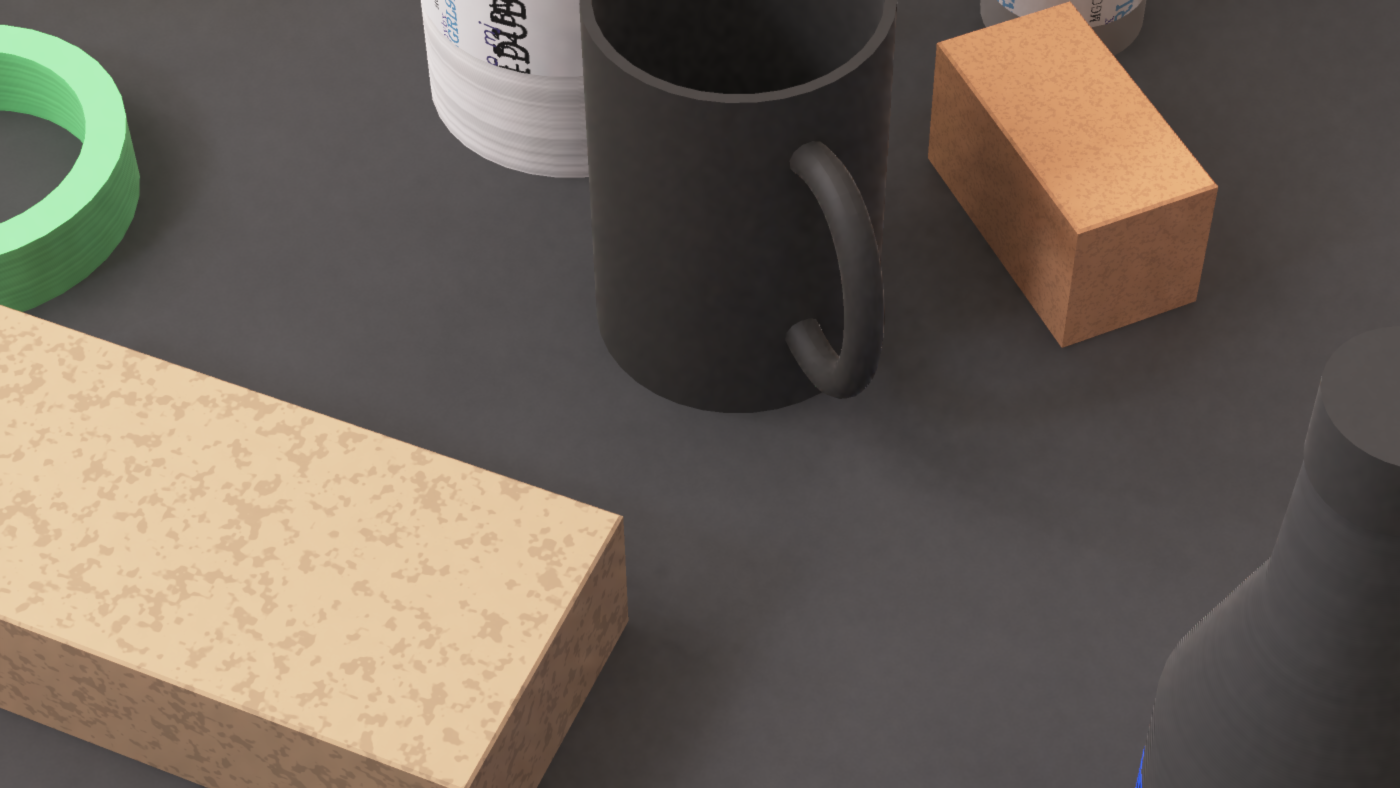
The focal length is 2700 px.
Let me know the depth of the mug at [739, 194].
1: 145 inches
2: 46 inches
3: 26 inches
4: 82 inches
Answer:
3
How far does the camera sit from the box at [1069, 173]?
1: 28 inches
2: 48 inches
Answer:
1
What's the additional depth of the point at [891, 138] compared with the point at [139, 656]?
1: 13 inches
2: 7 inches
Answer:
2
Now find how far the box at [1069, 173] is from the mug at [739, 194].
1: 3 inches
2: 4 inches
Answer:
2
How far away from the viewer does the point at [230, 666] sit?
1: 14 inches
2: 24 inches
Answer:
2
